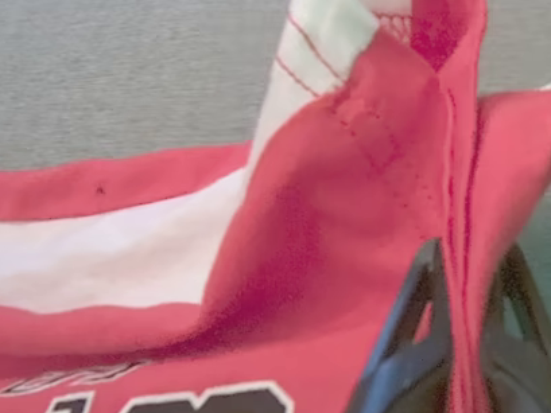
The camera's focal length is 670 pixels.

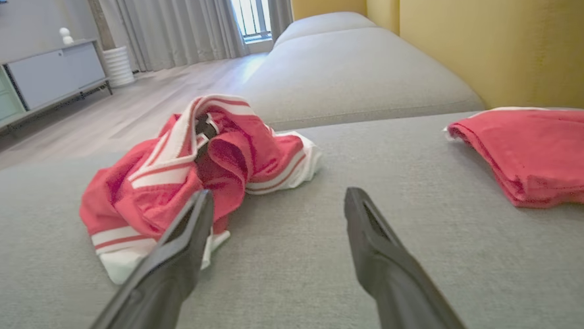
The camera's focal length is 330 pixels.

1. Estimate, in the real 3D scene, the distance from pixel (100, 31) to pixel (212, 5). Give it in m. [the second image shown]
1.202
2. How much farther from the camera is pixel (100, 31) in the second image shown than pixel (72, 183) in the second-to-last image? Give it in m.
2.839
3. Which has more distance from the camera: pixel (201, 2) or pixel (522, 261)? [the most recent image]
pixel (201, 2)
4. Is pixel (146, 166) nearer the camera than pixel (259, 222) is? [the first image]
No.
